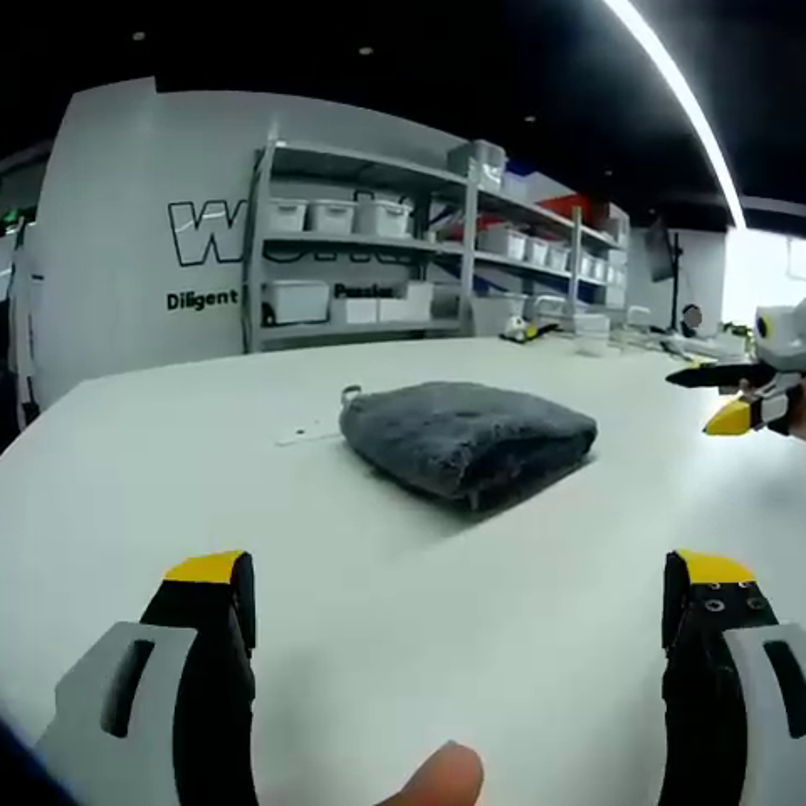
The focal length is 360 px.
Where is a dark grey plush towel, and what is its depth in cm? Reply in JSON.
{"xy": [474, 444], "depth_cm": 23.3}
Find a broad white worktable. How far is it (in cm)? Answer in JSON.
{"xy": [422, 625], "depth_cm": 14.9}
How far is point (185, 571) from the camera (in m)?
0.078
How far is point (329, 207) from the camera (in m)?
1.891
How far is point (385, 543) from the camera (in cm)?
20.9
